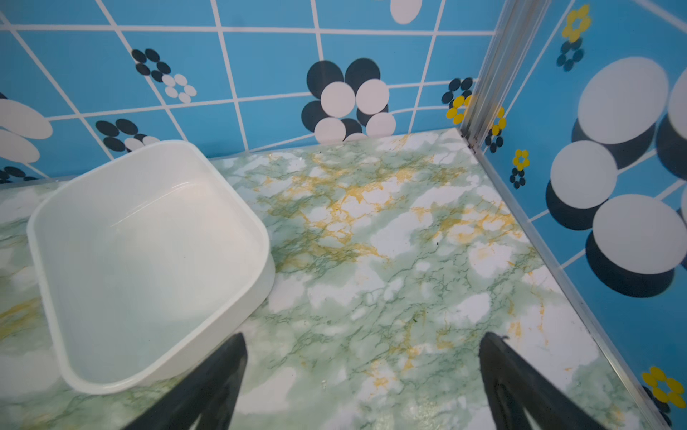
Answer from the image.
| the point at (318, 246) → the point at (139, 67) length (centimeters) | 30.9 |
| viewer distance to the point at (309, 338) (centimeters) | 23.8 |
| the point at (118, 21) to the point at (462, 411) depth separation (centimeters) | 18.8 |
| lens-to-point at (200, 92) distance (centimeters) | 33.5 |
